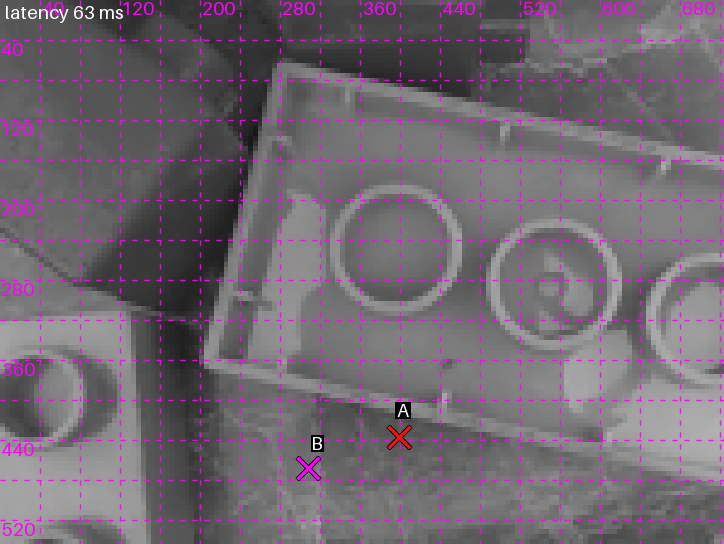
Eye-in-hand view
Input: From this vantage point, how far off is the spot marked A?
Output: 5 in
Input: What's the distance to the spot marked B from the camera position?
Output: 5 in
